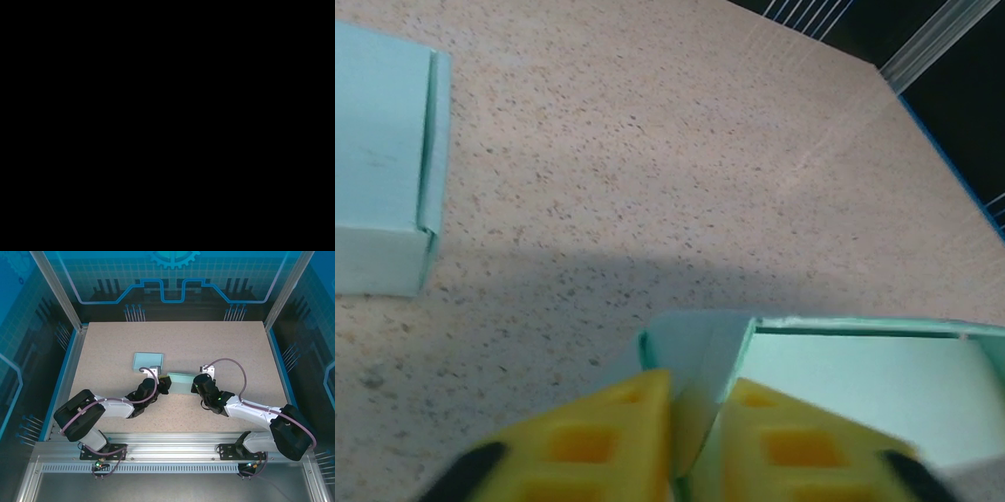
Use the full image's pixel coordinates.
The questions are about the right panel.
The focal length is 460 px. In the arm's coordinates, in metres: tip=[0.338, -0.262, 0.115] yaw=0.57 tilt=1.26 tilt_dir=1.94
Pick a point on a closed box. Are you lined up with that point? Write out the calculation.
Closed box: pixel (365, 164)
Where the gripper would land, going straight down: (694, 400)
Gap right in the image ~ -0.093 m
Gap up in the image ~ 0.082 m
Image right, in the arm's axes = (cos(yaw), sin(yaw)) = (cos(0.57), sin(0.57)) = (0.842, 0.540)
Image up, in the arm's axes = (-sin(yaw), cos(yaw)) = (-0.540, 0.842)
Move = gap right * image right + gap up * image up = -0.093 * (0.842, 0.540) + 0.082 * (-0.540, 0.842) = (-0.123, 0.019) m
New position = tip + move = (0.338, -0.262) + (-0.123, 0.019) = (0.215, -0.243) m
Distance to move = sqrt((-0.123)**2 + 0.019**2) = 0.124 m
Lined up (within 0.02 m)? 0.124 >= 0.02, so no
